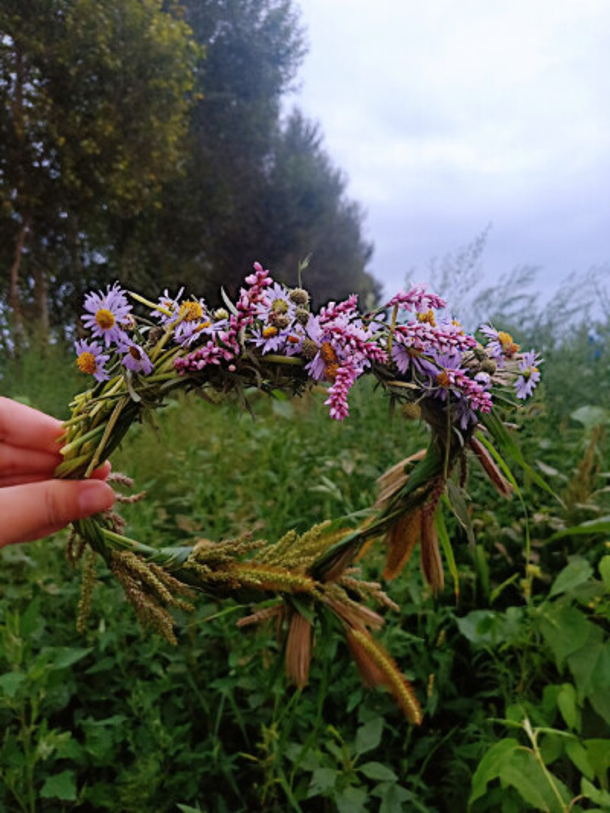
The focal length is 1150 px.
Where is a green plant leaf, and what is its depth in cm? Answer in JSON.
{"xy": [491, 768], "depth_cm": 89.8}
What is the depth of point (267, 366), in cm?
72.8
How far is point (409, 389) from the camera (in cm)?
74.5
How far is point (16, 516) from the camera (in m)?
0.749
